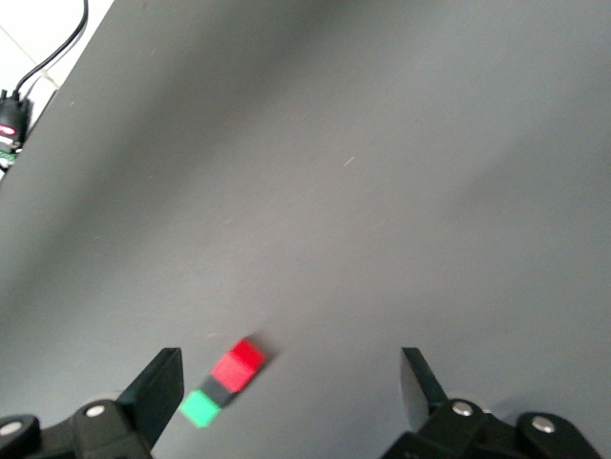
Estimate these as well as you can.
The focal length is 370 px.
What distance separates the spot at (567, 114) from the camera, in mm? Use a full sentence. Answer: Measured from the camera, the spot at (567, 114) is 314 millimeters away.
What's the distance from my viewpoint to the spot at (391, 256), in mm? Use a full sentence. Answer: The spot at (391, 256) appears at a camera distance of 369 millimeters.
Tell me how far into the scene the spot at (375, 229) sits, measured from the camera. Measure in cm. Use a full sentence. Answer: The distance between the lens and the spot at (375, 229) is 36.8 centimeters.
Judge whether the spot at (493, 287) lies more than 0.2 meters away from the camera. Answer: Yep
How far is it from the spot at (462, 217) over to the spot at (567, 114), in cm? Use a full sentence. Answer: The estimated distance from the spot at (567, 114) to the spot at (462, 217) is 12.1 centimeters.
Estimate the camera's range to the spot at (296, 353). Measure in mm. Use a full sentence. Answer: In this image, the depth of the spot at (296, 353) is roughly 412 millimeters.
